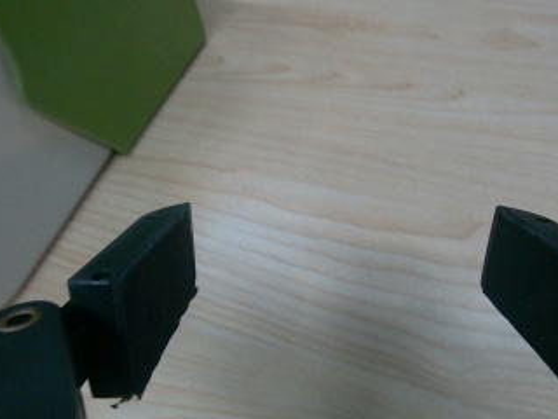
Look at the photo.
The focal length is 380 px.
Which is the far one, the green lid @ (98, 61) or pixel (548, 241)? I'd go with the green lid @ (98, 61).
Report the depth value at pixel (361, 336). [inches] 6.3 in.
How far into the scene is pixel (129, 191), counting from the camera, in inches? Around 8.6 in.
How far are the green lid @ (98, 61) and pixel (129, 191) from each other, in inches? ~2.7 in
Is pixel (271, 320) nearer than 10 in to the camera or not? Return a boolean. True
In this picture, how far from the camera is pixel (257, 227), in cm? Maybe 19.5 cm.
